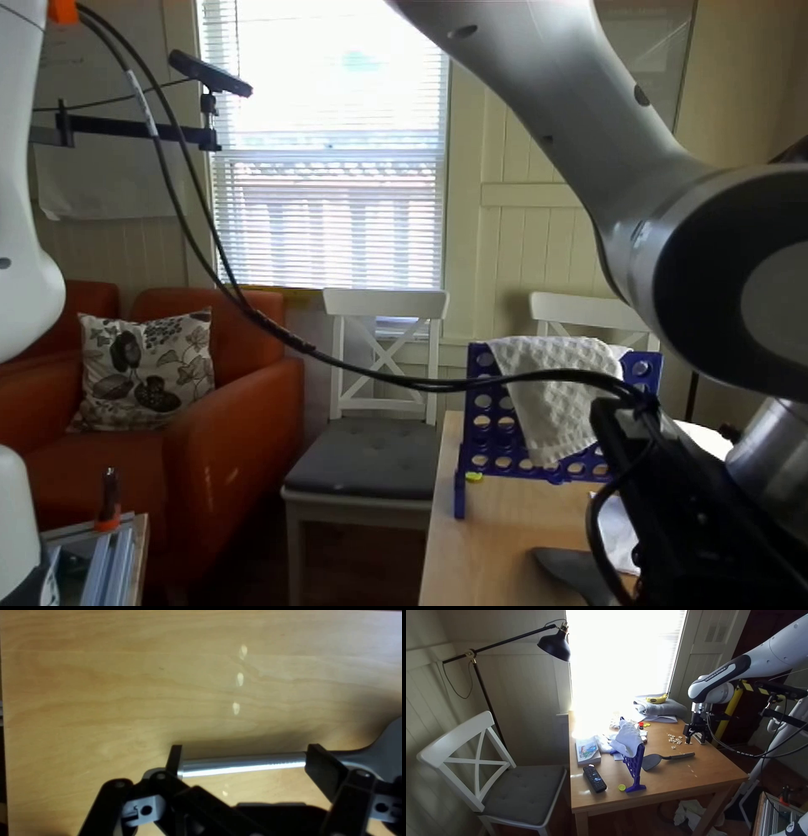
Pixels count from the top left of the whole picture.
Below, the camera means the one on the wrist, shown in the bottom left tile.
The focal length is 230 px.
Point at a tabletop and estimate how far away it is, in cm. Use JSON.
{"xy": [126, 688], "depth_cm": 26.3}
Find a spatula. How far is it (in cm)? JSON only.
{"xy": [245, 763], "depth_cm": 26.1}
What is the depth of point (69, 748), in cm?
26.1
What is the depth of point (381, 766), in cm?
25.8
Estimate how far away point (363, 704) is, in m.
0.29
